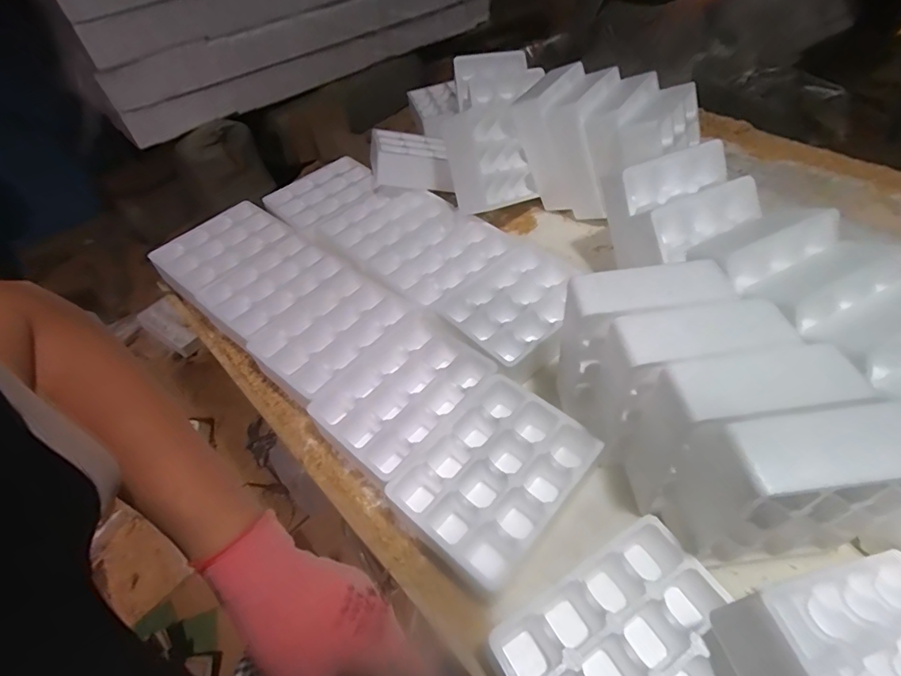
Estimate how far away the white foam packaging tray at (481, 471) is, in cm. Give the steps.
Edge pixels: (555, 407), (432, 552)
Physical span ≈ 25.8 cm
Apparent span = √((555 − 432)² + (552 − 407)²) = 190 px
Focal length ≈ 470 px
Depth = focal length × physical span / apparent span = 470 × 25.8 / 190 = 63.8 cm
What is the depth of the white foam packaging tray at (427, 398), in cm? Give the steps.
Edge pixels: (341, 447), (452, 336)
Physical span ≈ 24.5 cm
Apparent span = √((452 − 341)² + (447 − 336)²) = 157 px
Depth = focal length × physical span / apparent span = 470 × 24.5 / 157 = 73.3 cm
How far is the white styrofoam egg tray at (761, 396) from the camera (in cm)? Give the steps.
Edge pixels: (623, 467), (842, 355)
Physical span ≈ 28.8 cm
Apparent span = √((842 − 623)² + (467 − 355)²) = 246 px
Depth = focal length × physical span / apparent span = 470 × 28.8 / 246 = 55.0 cm
